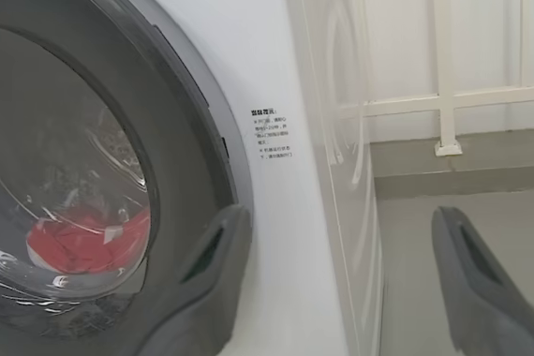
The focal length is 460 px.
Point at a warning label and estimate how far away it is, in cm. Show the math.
Location: (271, 127)
Endpoints: (268, 108), (274, 158)
Span in pixels = √((274 - 268)² + (158 - 108)²) = 50 px
Actual span ≈ 4.4 cm
Distance from the camera = focal length × actual span / span in pixels = 460 × 4.4 / 50 = 40.5 cm
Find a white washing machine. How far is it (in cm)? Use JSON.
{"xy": [41, 10], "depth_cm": 34.1}
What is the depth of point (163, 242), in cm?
43.0
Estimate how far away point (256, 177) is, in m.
0.41
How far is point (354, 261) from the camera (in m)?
0.57
